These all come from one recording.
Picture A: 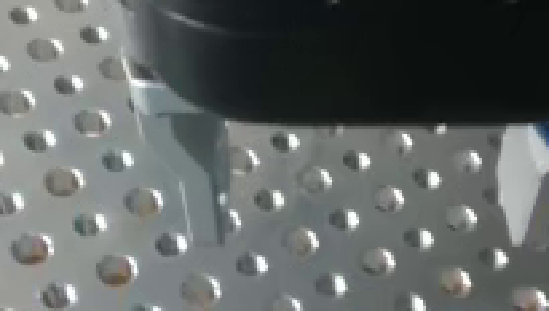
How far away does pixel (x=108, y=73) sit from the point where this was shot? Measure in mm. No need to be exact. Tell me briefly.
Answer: Measured from the camera, pixel (x=108, y=73) is 229 mm away.
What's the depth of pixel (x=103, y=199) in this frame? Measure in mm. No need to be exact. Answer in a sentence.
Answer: In this image, the depth of pixel (x=103, y=199) is roughly 203 mm.
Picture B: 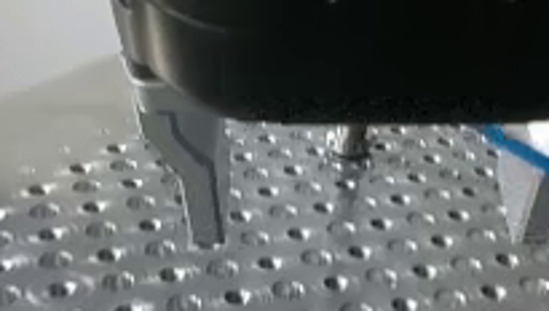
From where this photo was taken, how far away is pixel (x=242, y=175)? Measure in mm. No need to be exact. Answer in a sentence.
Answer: The distance from the camera to pixel (x=242, y=175) comes out to 280 mm.
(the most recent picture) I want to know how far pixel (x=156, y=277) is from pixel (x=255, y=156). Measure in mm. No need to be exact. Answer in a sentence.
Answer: Pixel (x=255, y=156) lies at a distance from pixel (x=156, y=277) of about 87 mm.
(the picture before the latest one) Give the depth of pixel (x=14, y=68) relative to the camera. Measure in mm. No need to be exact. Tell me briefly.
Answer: Judging by eye, pixel (x=14, y=68) is 223 mm from the camera.
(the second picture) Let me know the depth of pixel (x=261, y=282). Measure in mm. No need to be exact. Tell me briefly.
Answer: Judging by eye, pixel (x=261, y=282) is 219 mm from the camera.
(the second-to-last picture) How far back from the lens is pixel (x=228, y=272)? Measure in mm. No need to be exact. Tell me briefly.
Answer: The distance between the lens and pixel (x=228, y=272) is 196 mm.
